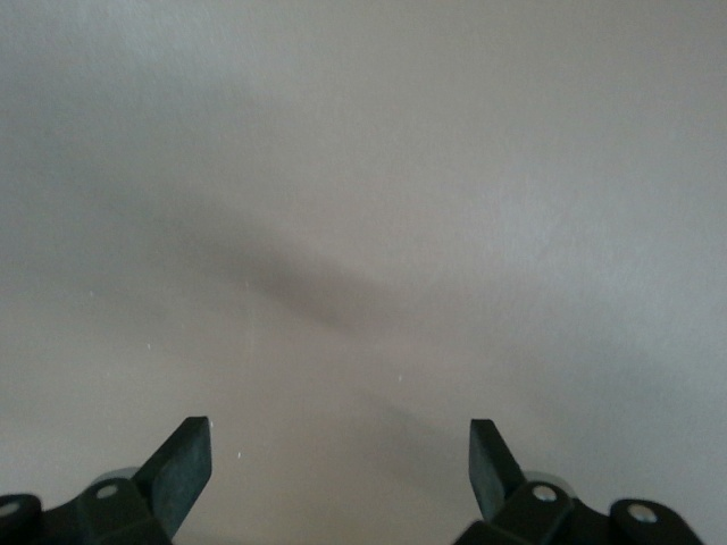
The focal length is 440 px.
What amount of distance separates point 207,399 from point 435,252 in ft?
0.52

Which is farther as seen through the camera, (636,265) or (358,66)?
(636,265)

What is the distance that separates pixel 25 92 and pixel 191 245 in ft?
0.36

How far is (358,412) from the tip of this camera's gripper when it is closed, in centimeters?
9.7

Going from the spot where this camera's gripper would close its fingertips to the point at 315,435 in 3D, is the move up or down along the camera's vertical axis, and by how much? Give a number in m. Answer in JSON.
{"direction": "down", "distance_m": 0.032}

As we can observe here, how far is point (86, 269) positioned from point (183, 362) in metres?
0.07

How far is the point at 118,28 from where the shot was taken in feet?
0.70

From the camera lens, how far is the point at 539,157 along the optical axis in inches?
8.95

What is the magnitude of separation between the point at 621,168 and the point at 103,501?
10.11 inches

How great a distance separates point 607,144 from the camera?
226 mm

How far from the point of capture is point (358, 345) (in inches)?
9.86

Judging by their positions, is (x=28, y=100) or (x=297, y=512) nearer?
(x=28, y=100)

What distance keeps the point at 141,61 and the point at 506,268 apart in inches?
8.48

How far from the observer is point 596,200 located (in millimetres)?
232

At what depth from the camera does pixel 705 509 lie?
276mm

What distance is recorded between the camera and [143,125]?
0.22 metres

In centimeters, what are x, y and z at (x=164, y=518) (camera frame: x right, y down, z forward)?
(-5.4, 6.4, 11.7)

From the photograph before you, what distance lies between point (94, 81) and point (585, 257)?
0.27m

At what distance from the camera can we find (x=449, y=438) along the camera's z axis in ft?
0.87

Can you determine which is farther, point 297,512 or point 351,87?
point 297,512

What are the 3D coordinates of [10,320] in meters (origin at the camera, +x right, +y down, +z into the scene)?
(-0.201, 0.024, 0.246)

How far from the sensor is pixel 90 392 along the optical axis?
0.839 ft

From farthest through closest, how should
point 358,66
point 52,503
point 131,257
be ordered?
1. point 52,503
2. point 131,257
3. point 358,66

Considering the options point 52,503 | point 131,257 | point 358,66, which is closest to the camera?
point 358,66

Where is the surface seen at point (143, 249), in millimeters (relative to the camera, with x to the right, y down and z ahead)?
(-121, -15, 237)

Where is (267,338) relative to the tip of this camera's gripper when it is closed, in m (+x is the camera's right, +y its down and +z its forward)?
(-0.046, -0.027, 0.085)

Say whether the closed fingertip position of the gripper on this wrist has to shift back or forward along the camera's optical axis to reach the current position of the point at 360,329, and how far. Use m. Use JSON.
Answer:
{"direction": "forward", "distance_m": 0.084}
